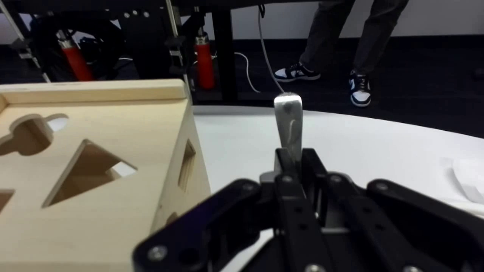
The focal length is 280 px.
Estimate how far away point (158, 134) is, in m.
0.175
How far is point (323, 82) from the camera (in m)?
1.735
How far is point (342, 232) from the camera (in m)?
0.097
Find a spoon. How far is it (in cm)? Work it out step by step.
Position in the image: (289, 113)
Edges: (279, 132), (301, 130)
Apparent span = sqrt((301 - 279)^2 + (132 - 130)^2) = 22 px
Actual span ≈ 1.5 cm
Distance from the camera = focal length * actual span / apparent span = 280 * 1.5 / 22 = 19.1 cm
